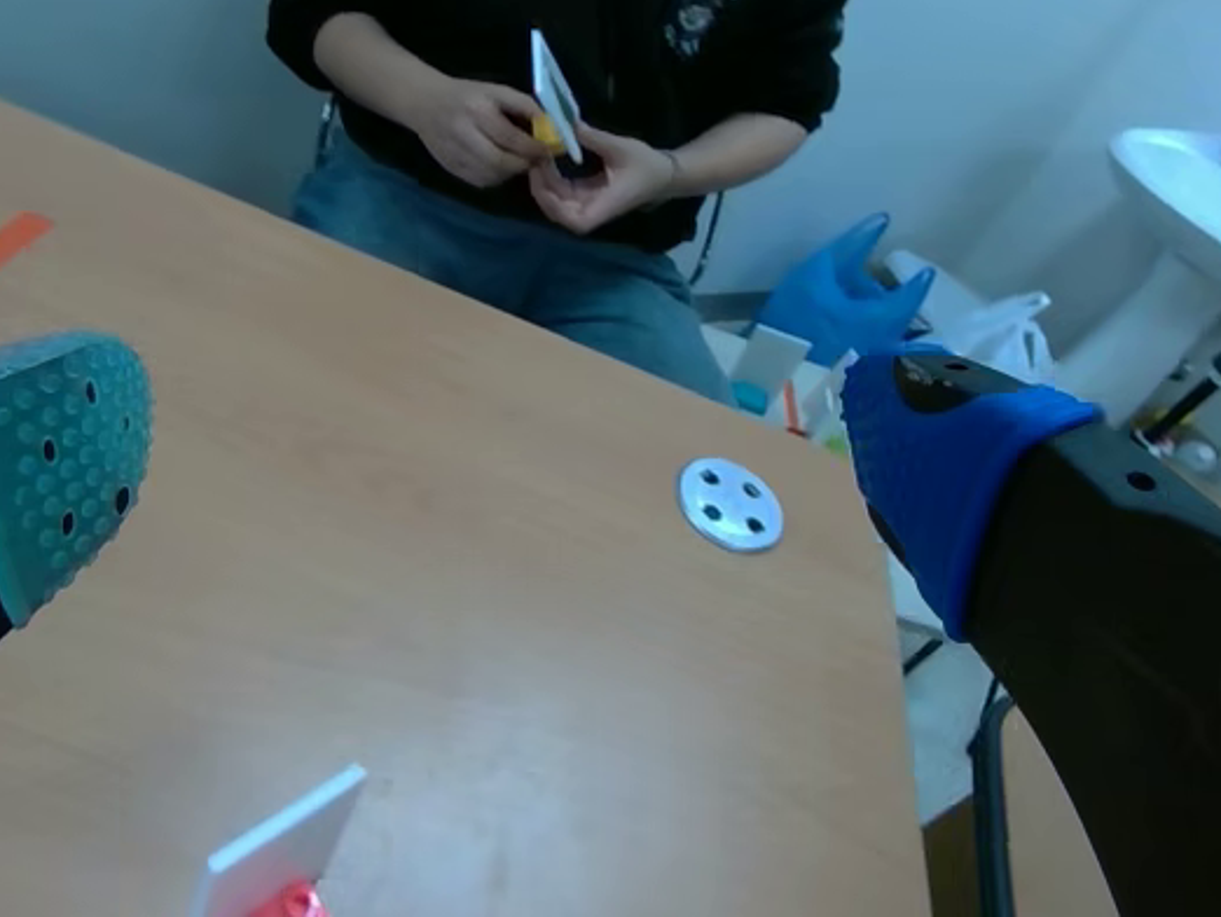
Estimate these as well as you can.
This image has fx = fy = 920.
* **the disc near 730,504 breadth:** 7.6 cm.
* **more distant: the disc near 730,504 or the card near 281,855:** The disc.
